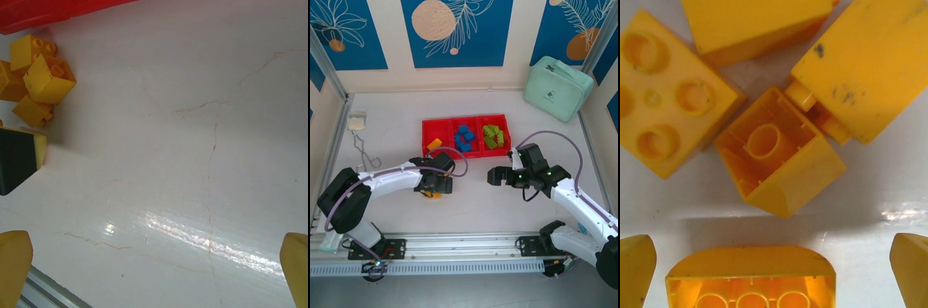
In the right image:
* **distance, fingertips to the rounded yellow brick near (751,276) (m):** 0.014
